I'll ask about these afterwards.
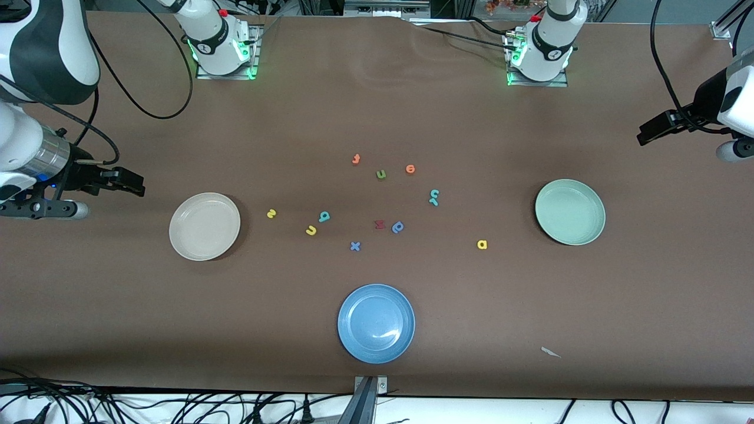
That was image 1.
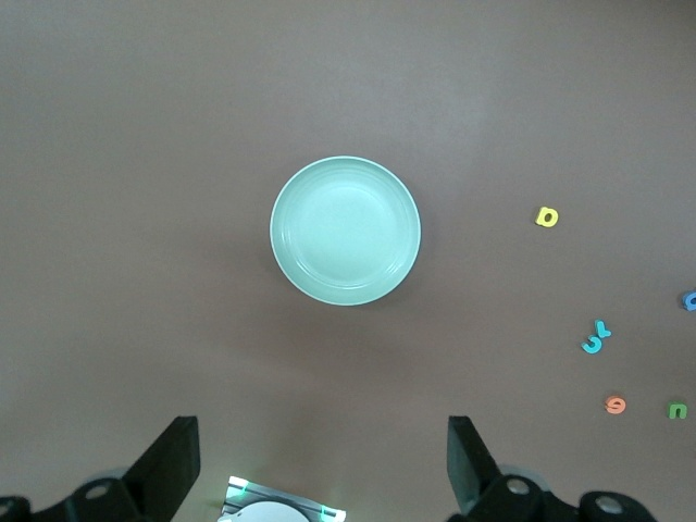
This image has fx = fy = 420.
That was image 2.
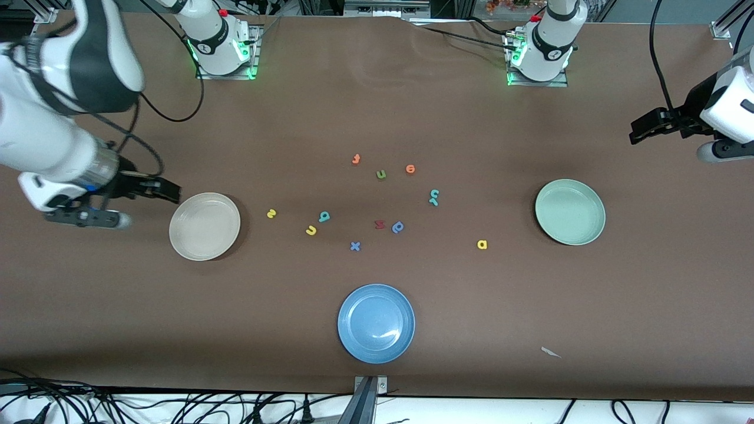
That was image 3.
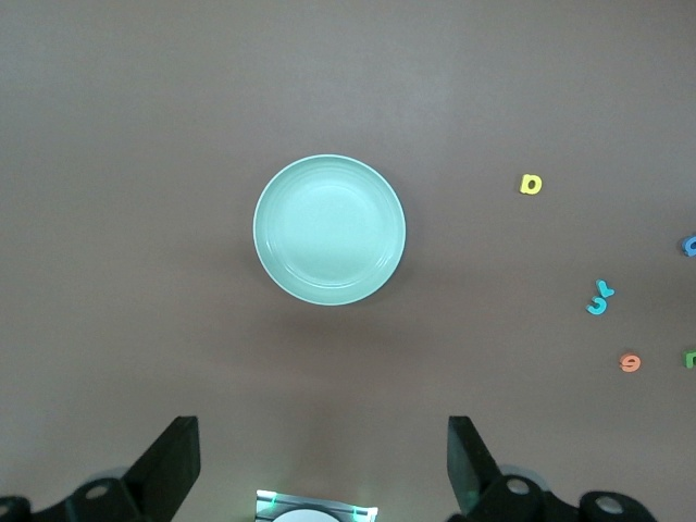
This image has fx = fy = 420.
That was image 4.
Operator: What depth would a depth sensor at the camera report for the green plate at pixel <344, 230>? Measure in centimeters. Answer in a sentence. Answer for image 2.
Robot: The range from the camera to the green plate at pixel <344, 230> is 57.0 centimetres.
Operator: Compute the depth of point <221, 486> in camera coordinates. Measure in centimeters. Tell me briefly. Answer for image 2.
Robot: The camera is separated from point <221, 486> by 68.3 centimetres.
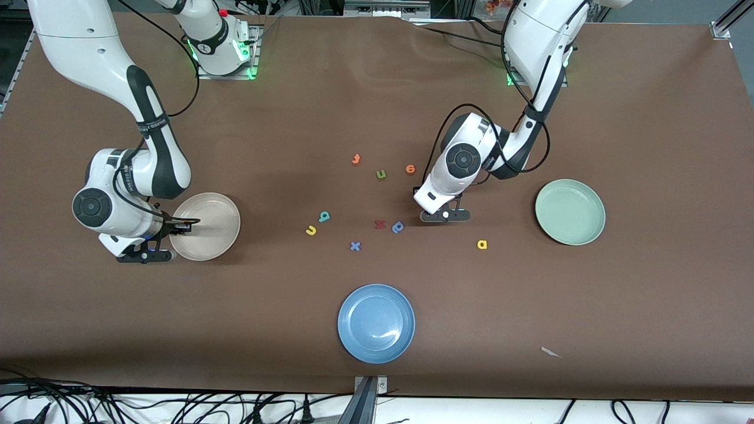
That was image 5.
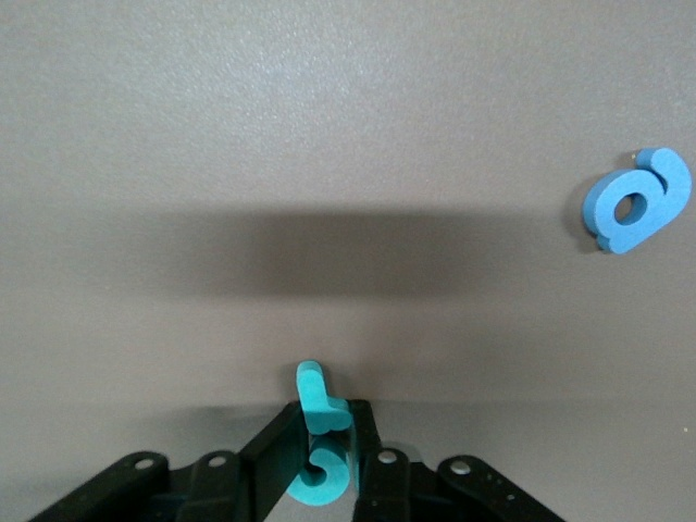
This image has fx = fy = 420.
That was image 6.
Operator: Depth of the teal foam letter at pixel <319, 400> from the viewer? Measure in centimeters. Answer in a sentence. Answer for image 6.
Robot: The depth of the teal foam letter at pixel <319, 400> is 14.2 centimetres.
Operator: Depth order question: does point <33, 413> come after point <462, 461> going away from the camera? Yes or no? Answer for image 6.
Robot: yes
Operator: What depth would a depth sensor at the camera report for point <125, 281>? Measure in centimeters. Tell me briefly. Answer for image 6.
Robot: The range from the camera to point <125, 281> is 14.0 centimetres.
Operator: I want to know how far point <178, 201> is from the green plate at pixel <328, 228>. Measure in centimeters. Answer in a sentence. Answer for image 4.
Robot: The actual distance between point <178, 201> and the green plate at pixel <328, 228> is close to 20.7 centimetres.
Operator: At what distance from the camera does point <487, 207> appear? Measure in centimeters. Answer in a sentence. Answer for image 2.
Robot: Judging by eye, point <487, 207> is 56.0 centimetres from the camera.
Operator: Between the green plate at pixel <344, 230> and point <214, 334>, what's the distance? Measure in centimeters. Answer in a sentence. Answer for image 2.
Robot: The actual distance between the green plate at pixel <344, 230> and point <214, 334> is close to 25.0 centimetres.
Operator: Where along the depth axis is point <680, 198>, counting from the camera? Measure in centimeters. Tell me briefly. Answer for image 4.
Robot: The range from the camera to point <680, 198> is 54.5 centimetres.
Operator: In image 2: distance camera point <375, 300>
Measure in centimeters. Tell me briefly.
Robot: The depth of point <375, 300> is 59.8 centimetres.
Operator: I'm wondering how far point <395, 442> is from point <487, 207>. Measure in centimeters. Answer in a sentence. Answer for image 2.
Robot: Point <395, 442> lies at a distance from point <487, 207> of about 37.7 centimetres.
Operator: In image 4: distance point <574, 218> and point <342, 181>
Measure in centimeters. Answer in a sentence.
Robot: Point <342, 181> lies at a distance from point <574, 218> of about 31.2 centimetres.
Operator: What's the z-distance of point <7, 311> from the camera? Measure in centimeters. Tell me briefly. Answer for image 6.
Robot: The camera sees point <7, 311> at a depth of 14.0 centimetres.
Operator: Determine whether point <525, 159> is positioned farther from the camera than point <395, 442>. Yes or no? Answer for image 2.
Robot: no
